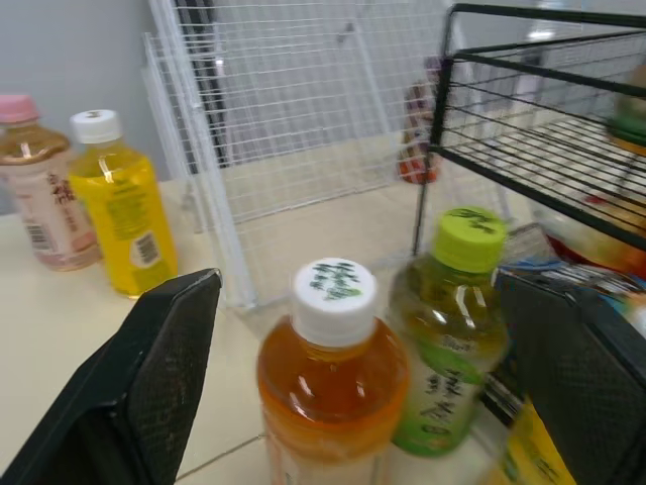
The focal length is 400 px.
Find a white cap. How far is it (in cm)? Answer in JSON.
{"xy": [335, 290], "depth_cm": 13.1}
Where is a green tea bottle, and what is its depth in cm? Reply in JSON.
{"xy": [445, 303], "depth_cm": 18.7}
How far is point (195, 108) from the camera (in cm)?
26.7
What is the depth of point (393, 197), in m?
0.52
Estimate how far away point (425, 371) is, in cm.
20.6
